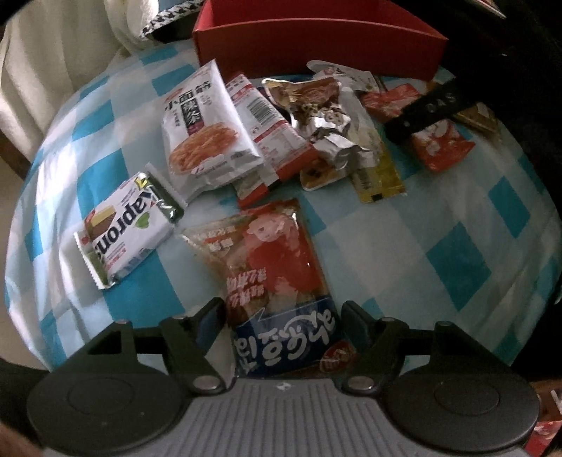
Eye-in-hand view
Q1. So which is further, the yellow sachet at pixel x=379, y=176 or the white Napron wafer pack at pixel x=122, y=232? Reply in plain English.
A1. From the camera's viewpoint, the farther of the yellow sachet at pixel x=379, y=176 and the white Napron wafer pack at pixel x=122, y=232 is the yellow sachet.

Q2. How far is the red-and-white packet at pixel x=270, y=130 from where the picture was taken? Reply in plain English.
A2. Measured from the camera, the red-and-white packet at pixel x=270, y=130 is 6.1 inches away.

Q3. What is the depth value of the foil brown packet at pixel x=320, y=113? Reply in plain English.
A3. The foil brown packet at pixel x=320, y=113 appears at a camera distance of 6.6 inches.

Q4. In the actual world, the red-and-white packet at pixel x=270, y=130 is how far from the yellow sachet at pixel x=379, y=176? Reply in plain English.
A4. The direct distance between the red-and-white packet at pixel x=270, y=130 and the yellow sachet at pixel x=379, y=176 works out to 3.3 inches.

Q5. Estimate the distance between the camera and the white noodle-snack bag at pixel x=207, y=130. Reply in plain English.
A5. The scene depth at the white noodle-snack bag at pixel x=207, y=130 is 6.2 inches.

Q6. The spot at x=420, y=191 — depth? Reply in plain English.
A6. Judging by eye, the spot at x=420, y=191 is 7.2 inches from the camera.

